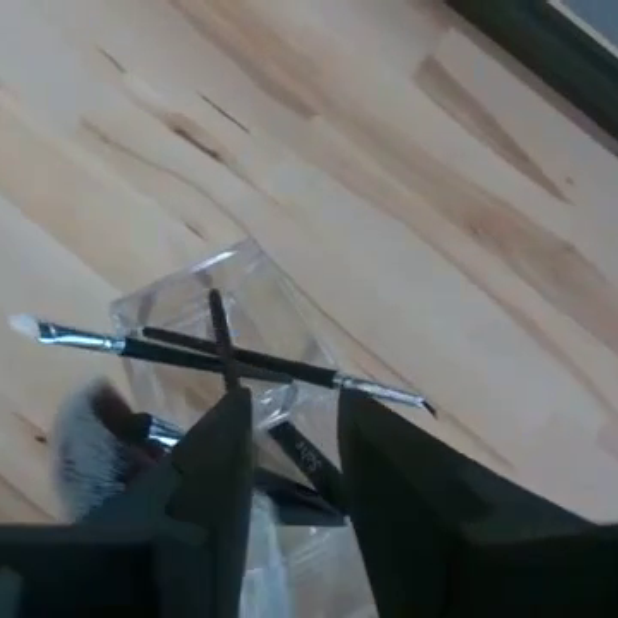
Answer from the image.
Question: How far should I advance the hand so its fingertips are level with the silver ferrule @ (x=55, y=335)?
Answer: 14.1 centimetres

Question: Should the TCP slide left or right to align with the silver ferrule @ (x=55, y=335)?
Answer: left

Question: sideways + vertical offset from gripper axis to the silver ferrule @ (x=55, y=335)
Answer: left by 9.7 centimetres, then down by 4.6 centimetres

